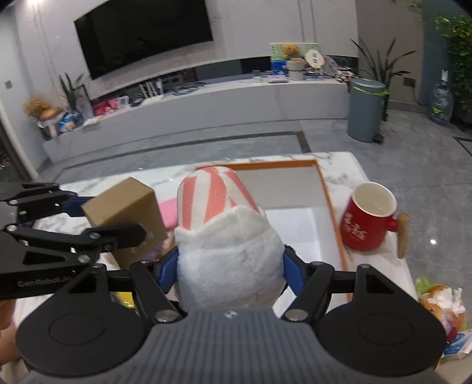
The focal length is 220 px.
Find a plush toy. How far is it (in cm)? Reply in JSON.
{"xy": [227, 245], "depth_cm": 10.9}
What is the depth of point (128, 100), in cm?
178.9
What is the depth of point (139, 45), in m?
1.363
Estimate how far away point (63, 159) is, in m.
2.026
